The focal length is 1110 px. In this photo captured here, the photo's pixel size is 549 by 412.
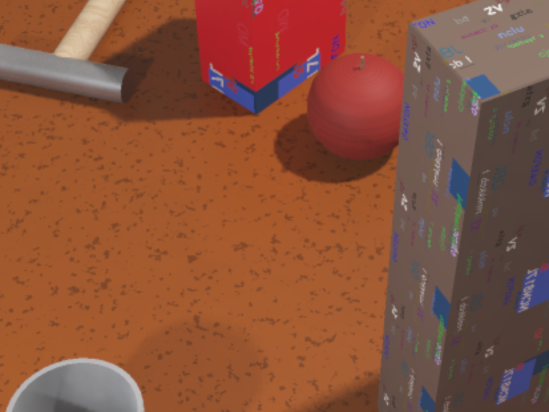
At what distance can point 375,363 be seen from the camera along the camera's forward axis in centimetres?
69.8

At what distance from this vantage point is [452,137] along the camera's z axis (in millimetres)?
456

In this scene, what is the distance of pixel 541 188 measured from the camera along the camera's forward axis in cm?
48.5

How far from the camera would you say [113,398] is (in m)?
0.632

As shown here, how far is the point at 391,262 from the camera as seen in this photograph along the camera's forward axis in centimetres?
56.8

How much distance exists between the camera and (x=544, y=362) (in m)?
0.609

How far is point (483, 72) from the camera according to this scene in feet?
1.427

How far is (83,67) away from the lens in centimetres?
85.9
